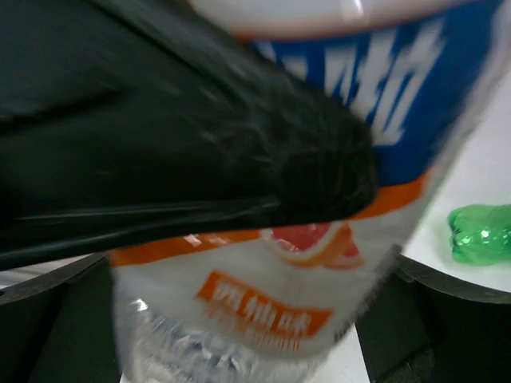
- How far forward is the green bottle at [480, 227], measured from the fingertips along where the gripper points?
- 9 cm.
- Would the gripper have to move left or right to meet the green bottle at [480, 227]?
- Right.
